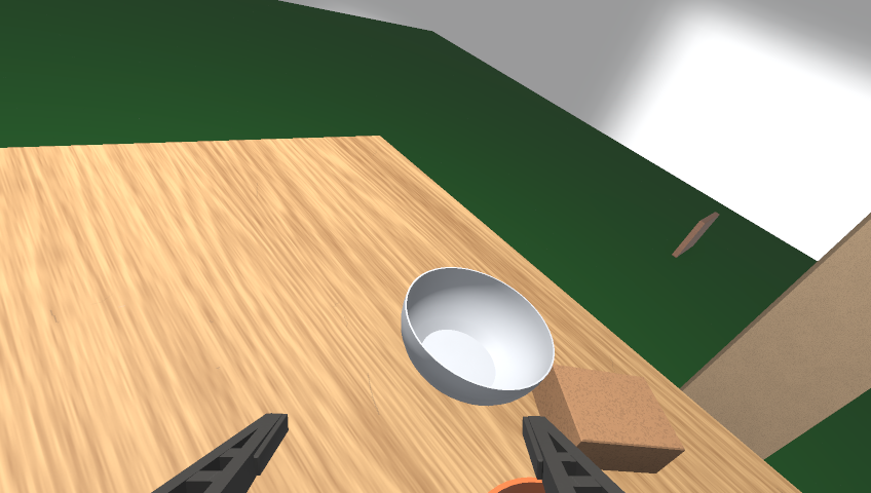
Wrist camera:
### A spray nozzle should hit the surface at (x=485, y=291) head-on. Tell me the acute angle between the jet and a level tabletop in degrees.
13°.

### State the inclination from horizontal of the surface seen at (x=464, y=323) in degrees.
40°.

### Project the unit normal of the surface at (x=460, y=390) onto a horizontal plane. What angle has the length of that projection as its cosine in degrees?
11°.

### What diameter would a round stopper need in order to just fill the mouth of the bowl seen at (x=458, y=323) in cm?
9.7 centimetres.

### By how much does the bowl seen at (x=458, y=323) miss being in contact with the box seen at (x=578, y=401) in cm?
0.7 centimetres.

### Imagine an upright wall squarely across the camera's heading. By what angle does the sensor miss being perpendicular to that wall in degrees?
57°.

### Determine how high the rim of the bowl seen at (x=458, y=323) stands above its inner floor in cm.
4.0 centimetres.

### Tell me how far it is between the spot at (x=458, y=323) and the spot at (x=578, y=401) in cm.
9.6 centimetres.

